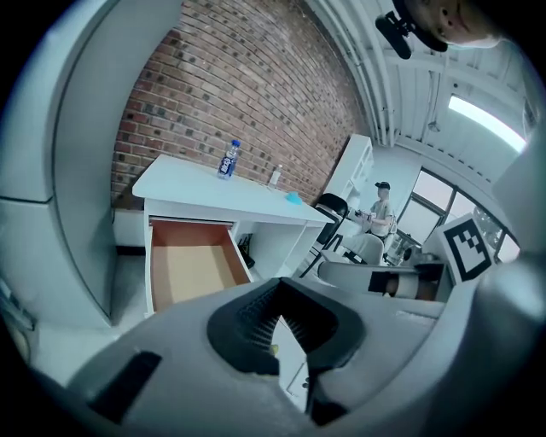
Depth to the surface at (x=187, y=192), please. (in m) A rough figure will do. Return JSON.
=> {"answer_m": 0.31}
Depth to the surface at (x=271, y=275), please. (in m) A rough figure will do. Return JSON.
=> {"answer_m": 1.01}
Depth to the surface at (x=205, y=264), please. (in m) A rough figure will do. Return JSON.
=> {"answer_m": 0.42}
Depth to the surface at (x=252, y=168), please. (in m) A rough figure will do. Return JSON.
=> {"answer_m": 0.98}
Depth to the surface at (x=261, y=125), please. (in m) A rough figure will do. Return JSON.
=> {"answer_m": 0.83}
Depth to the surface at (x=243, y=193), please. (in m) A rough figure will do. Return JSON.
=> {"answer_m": 0.56}
